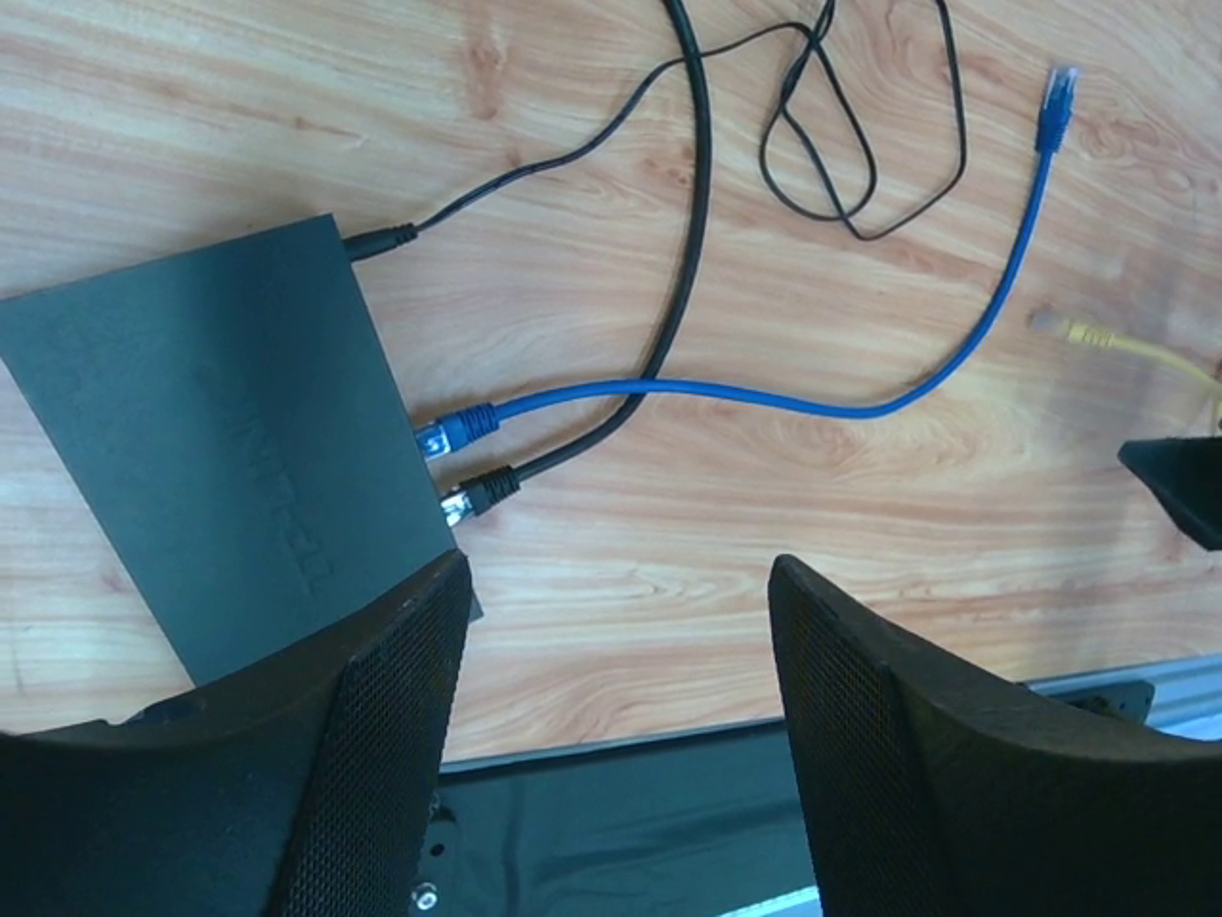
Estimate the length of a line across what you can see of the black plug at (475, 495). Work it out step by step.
True span ≈ 3.2 cm
Edge pixels: (443, 512), (517, 476)
Apparent span = sqrt((517 - 443)^2 + (512 - 476)^2) = 82 px
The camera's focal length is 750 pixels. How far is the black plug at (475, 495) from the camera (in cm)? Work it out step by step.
Depth = focal length * true span / apparent span = 750 * 3.2 / 82 = 29.3 cm
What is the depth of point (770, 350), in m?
0.361
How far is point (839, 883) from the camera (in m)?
0.098
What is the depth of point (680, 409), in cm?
34.6
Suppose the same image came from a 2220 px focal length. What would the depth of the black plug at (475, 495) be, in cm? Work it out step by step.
Depth = focal length * true span / apparent span = 2220 * 3.2 / 82 = 86.6 cm
